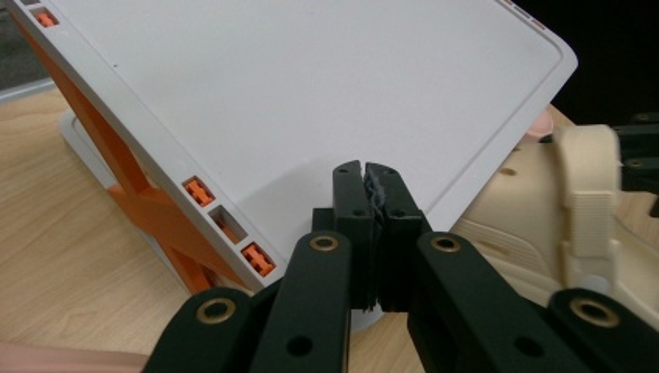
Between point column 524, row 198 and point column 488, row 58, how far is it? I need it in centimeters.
The Euclidean distance from point column 488, row 58 to point column 524, row 198 measures 8.0 centimeters.

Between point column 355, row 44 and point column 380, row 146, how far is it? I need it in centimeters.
The Euclidean distance from point column 380, row 146 to point column 355, row 44 measures 5.9 centimeters.

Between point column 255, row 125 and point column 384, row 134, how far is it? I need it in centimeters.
The Euclidean distance from point column 384, row 134 to point column 255, row 125 measures 5.0 centimeters.

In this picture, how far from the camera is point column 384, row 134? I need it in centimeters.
Seen from the camera, point column 384, row 134 lies at a depth of 13.4 centimeters.

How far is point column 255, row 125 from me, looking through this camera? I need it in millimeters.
From the lens, point column 255, row 125 is about 119 millimeters away.

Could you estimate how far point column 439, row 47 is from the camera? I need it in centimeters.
In camera coordinates, point column 439, row 47 has a depth of 17.7 centimeters.

